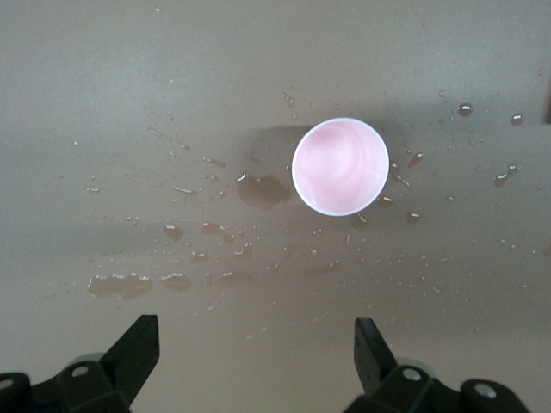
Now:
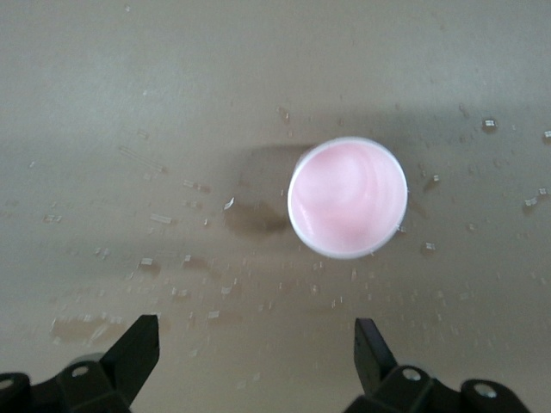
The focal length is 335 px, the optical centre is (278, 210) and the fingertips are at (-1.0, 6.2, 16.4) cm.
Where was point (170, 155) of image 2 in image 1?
[192, 135]
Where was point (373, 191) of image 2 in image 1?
[363, 164]
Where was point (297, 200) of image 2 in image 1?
[300, 172]
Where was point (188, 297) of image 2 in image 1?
[206, 257]
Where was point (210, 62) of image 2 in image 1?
[226, 55]
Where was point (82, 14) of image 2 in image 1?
[119, 14]
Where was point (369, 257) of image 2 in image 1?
[361, 223]
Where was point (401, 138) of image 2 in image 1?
[389, 120]
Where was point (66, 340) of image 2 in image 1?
[102, 294]
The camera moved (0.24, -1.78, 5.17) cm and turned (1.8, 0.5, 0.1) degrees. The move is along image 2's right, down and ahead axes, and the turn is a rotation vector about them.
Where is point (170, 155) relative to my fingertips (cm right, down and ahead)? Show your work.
Same point in image 1: (192, 135)
Lens distortion: small
Without the rotation = (192, 135) rotated by (-1.8, -0.5, -0.1) degrees = (189, 146)
Disparity in x = 189 - 170 = 19 px
Pixels from centre = 189 - 278 = -89 px
Depth = (focal length * move right - pixels from centre * move ahead) / disparity = (335 * 0.24 - (-89) * 5.17) / 19 = (80.4 - (-460.13)) / 19 = 540.53 / 19 = 28.4 cm
Right of the camera = (x - centre x) * depth / focal length = (170 - 278) * 28.4 / 335 = -9.2 cm
Down from the camera = (y - centre y) * depth / focal length = (155 - 210) * 28.4 / 335 = -4.7 cm
From the fingertips = (right, down, depth) - fingertips = (-9.2, -4.7, 28.4) - (-1.0, 6.2, 16.4) = (-8.2, -10.9, 12.0) cm
If I closed now, would that point be between the fingertips? no
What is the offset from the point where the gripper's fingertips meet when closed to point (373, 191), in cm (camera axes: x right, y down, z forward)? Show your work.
Same point in image 1: (363, 164)
Lens distortion: small
Without the rotation = (363, 164) rotated by (-1.8, -0.5, -0.1) degrees = (360, 175)
Disparity in y = 175 - 191 = -16 px
Pixels from centre = 175 - 210 = -35 px
Depth = (focal length * move down - pixels from centre * move ahead) / disparity = (335 * (-1.78) - (-35) * 5.17) / (-16) = (-596.3 - (-180.95)) / (-16) = -415.35 / (-16) = 26.0 cm
Right of the camera = (x - centre x) * depth / focal length = (373 - 278) * 26.0 / 335 = 7.4 cm
Down from the camera = (y - centre y) * depth / focal length = (191 - 210) * 26.0 / 335 = -1.5 cm
From the fingertips = (right, down, depth) - fingertips = (7.4, -1.5, 26.0) - (-1.0, 6.2, 16.4) = (8.4, -7.7, 9.6) cm
If I closed now, would that point be between the fingertips? no
